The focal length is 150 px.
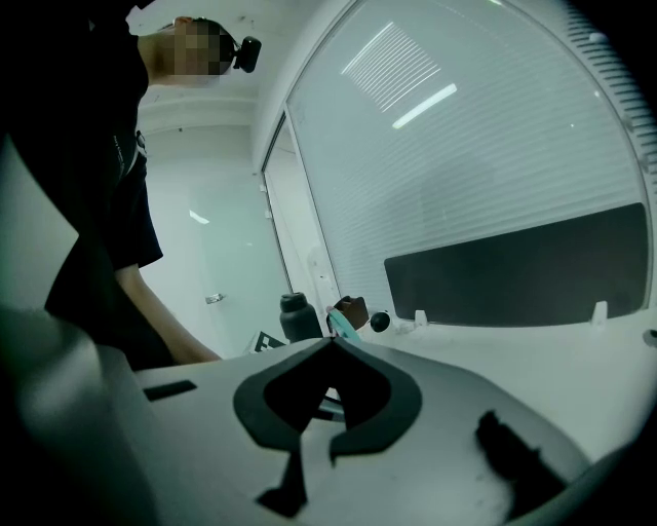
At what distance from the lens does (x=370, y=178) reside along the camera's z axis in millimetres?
563

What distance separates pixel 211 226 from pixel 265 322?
131.6 cm

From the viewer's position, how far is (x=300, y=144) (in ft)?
2.895

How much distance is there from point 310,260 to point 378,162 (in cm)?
160.2

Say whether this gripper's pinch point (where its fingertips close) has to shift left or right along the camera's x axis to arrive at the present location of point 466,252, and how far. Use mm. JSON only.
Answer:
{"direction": "right", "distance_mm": 358}

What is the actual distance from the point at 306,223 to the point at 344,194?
4.121 feet

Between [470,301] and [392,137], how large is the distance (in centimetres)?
57.6

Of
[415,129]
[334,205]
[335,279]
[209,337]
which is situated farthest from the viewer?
[209,337]

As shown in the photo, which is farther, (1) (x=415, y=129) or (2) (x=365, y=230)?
(2) (x=365, y=230)

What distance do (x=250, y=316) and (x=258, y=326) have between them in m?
0.142

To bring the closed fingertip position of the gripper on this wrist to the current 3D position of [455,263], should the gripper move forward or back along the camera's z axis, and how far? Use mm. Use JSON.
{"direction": "forward", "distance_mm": 250}

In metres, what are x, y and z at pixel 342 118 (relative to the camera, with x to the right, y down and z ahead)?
(0.055, -0.668, 0.566)

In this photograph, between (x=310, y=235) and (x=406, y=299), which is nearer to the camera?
(x=406, y=299)

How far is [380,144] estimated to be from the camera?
0.477m

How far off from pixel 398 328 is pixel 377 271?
0.247 m

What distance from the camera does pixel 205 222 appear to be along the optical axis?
1533mm

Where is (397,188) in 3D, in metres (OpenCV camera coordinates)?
(0.234, -0.259, 0.487)

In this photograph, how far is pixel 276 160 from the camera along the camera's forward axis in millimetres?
1741

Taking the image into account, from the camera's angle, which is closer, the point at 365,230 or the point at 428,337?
the point at 428,337

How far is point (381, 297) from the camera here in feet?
2.172

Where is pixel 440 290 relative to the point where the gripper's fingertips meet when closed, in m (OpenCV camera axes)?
(0.337, 0.029, 0.298)

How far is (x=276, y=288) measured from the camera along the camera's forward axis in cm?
181.2

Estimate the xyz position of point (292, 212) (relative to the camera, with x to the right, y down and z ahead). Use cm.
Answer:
(-46.5, -61.4, 180.0)

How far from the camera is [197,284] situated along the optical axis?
1.473 metres

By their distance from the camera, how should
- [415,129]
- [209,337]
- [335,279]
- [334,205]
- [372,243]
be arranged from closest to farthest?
[415,129] → [372,243] → [334,205] → [335,279] → [209,337]

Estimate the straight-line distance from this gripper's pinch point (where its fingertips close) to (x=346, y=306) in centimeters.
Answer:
55.5

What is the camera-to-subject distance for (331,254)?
891 millimetres
